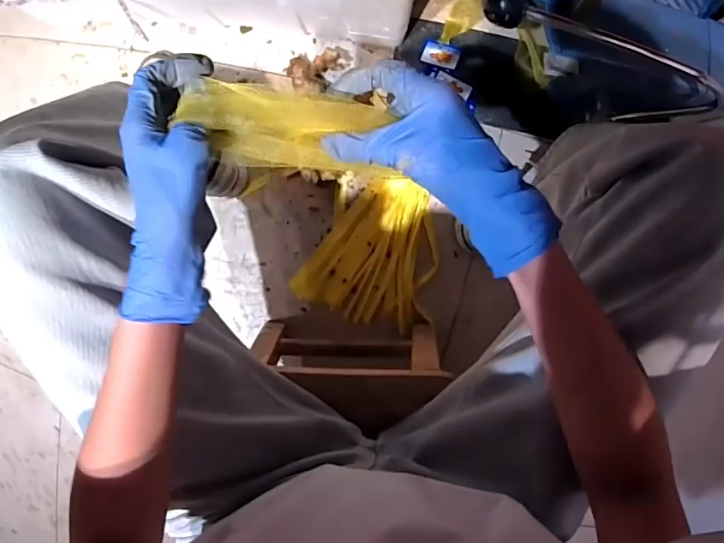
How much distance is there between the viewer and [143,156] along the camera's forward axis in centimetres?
27.7

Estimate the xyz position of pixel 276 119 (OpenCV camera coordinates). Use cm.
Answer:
(-5.4, -9.7, 32.3)

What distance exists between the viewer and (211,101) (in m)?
0.307

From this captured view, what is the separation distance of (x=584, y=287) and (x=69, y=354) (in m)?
0.334

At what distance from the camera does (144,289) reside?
0.278 metres

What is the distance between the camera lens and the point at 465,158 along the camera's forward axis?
27.9 centimetres

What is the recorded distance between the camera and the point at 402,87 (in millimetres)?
302

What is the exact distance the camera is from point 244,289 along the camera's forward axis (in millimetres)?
771

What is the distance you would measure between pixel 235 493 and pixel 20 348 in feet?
0.667

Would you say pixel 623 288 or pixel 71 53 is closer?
pixel 623 288

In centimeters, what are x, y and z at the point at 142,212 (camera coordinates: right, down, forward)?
(-12.5, -3.3, 28.1)

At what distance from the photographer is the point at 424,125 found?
287 millimetres

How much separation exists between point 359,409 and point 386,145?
1.030ft

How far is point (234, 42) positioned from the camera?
0.723 meters

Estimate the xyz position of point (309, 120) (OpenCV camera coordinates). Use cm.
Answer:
(-3.3, -9.7, 32.7)

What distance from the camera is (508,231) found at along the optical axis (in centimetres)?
27.7

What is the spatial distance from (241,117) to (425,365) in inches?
15.07

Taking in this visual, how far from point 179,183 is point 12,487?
93.7cm

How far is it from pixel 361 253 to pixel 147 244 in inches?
19.21
